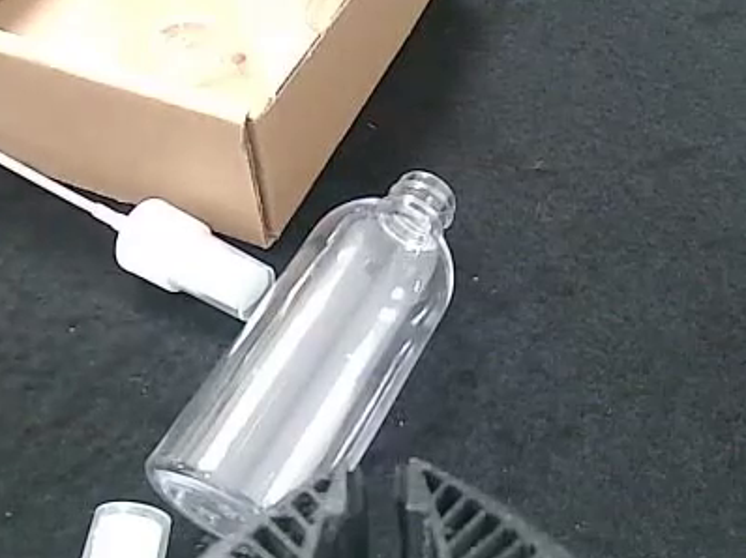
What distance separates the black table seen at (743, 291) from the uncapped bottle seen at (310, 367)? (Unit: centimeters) 13.2 centimeters.
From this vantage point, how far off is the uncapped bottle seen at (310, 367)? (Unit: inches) 7.7 inches.
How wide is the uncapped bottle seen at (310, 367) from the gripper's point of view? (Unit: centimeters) 4.1 centimeters.
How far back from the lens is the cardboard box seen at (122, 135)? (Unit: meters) 0.236 meters.
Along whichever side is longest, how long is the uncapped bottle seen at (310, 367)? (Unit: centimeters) 10.9 centimeters.
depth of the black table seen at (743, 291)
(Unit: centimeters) 24.8 centimeters.
